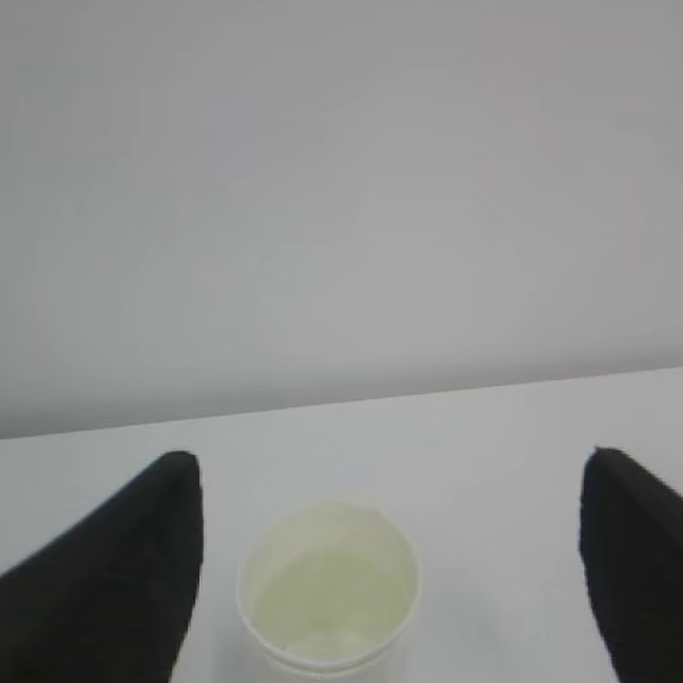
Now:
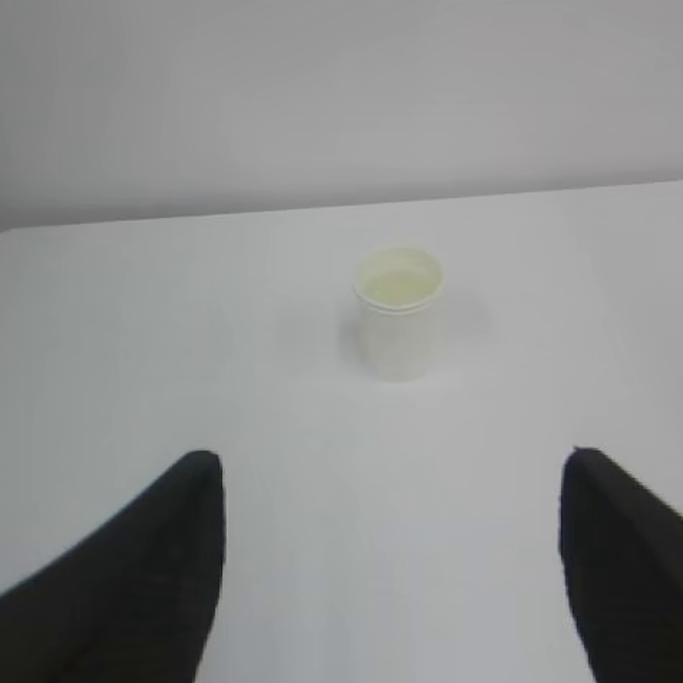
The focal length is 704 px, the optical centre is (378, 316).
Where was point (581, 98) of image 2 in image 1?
[575, 283]
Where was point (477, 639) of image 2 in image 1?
out of view
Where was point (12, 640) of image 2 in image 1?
on the gripper
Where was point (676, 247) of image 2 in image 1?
out of view
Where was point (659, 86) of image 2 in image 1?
[672, 268]
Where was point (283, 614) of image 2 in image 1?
out of view
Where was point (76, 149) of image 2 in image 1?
out of view
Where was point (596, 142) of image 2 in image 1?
[594, 341]
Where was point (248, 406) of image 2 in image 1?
out of view
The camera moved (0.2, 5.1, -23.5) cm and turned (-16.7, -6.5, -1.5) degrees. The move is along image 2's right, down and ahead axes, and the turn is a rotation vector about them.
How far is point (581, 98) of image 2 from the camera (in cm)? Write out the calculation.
Same point in image 1: (575, 283)
Lens distortion: small
With the camera's turn undone = (575, 283) rotated by (16.7, 6.5, 1.5) degrees = (683, 69)
Shift in x = 683 - 581 = 102 px
Pixels from centre = 683 - 378 = 305 px
Depth = (focal length × move right - pixels from centre × move ahead) / shift = (704 × 0.2 - 305 × (-23.5)) / 102 = (140.8 - (-7167.5)) / 102 = 7308.3 / 102 = 71.7 cm
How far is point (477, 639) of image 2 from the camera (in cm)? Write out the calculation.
Same point in image 1: out of view, so can't triangulate
Depth by eye ≈ 38.6 cm
